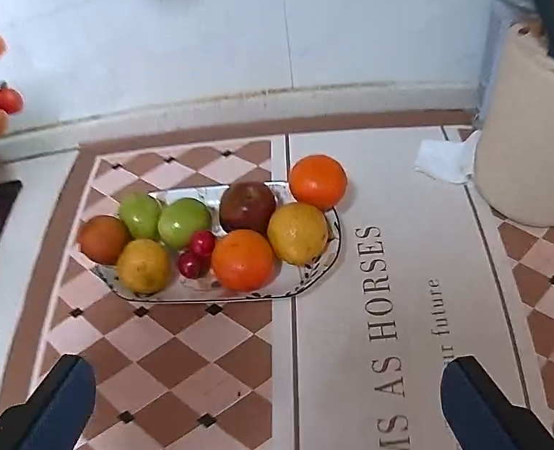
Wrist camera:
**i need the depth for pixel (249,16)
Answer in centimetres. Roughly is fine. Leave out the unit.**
52

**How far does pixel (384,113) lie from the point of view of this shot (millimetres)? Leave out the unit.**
633

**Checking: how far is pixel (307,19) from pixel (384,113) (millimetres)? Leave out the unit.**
186

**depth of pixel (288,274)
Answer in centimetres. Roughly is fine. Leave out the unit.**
47

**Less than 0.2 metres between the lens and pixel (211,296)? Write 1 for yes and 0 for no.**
0

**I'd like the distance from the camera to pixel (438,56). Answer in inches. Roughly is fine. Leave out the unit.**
22

